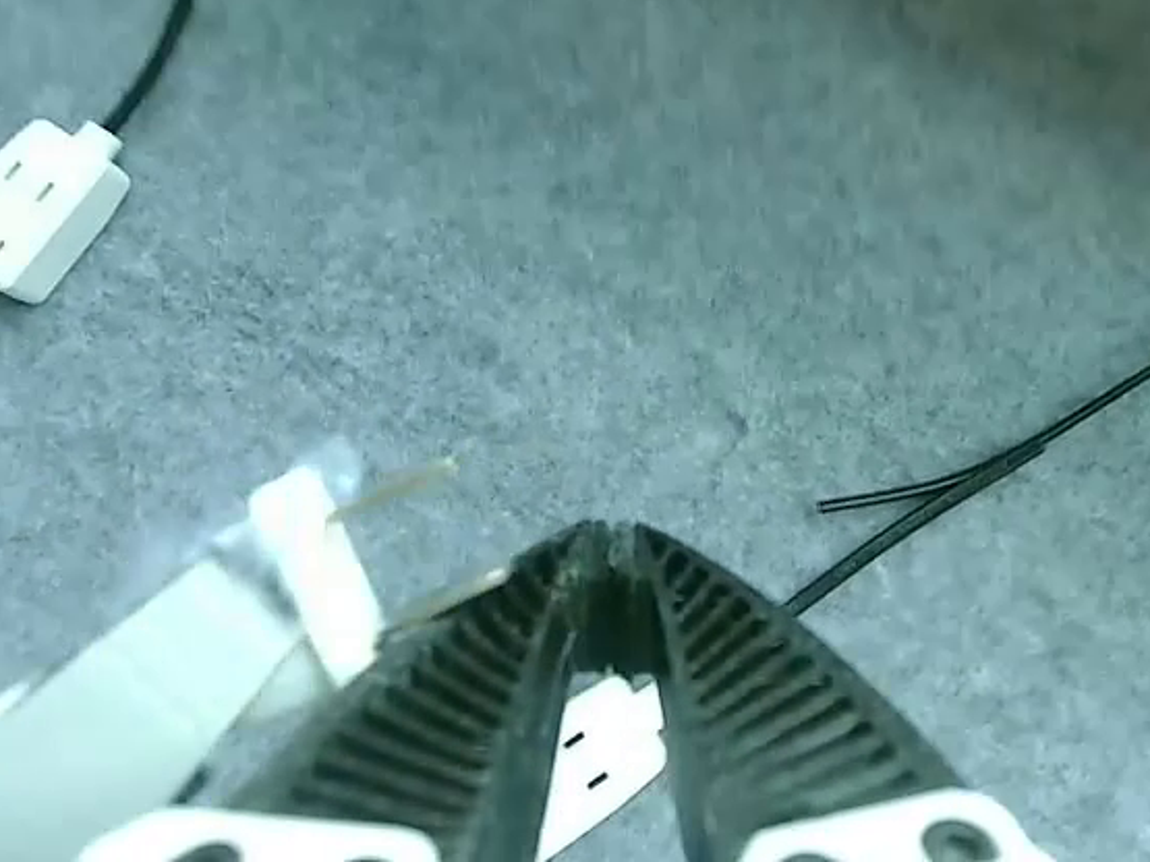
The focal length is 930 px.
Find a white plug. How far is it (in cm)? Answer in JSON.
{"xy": [63, 187], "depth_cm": 28.4}
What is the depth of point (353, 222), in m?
0.302
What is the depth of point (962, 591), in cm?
28.0
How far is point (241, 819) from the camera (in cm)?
7.5
